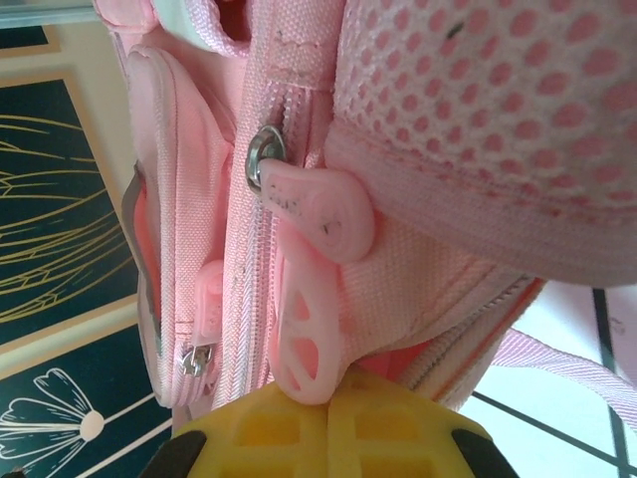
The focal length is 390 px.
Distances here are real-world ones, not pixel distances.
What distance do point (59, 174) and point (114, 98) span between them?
0.129 m

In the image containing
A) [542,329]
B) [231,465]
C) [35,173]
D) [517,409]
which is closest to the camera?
[231,465]

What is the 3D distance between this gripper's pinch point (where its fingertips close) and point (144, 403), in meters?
0.599

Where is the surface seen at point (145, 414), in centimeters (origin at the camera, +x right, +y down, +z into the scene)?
(-26.1, 26.0, 59.1)

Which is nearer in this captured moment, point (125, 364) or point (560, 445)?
point (560, 445)

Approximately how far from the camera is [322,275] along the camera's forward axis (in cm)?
6.9

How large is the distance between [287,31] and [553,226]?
5.4 centimetres

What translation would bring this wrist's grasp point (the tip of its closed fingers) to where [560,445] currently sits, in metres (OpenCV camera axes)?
(0.096, 0.047, 0.064)

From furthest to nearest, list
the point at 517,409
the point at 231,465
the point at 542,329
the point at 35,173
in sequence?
the point at 35,173 > the point at 517,409 > the point at 542,329 > the point at 231,465

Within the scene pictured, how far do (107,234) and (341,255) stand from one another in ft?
1.879

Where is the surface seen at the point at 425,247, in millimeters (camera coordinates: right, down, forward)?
(17, 1, 64)

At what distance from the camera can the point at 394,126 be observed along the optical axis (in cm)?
5.9

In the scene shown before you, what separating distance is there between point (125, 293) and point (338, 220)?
582mm

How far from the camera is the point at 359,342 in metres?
0.072

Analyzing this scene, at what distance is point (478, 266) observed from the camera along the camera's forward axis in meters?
0.063

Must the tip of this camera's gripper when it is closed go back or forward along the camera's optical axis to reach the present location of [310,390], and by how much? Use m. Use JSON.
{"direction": "back", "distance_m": 0.022}

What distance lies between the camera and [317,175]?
0.066 meters

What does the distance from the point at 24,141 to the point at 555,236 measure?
627 mm

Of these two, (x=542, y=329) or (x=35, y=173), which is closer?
(x=542, y=329)

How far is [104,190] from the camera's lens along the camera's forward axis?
0.547 metres

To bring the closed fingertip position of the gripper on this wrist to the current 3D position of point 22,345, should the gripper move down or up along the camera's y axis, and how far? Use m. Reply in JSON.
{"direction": "down", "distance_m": 0.101}

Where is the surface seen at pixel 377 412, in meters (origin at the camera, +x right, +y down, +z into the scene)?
(0.010, 0.030, 0.069)

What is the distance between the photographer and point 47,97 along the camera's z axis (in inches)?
20.16

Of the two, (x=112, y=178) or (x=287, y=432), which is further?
(x=112, y=178)

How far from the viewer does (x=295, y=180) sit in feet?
0.225

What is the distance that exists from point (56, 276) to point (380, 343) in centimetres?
58.7

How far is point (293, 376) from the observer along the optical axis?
7.3 cm
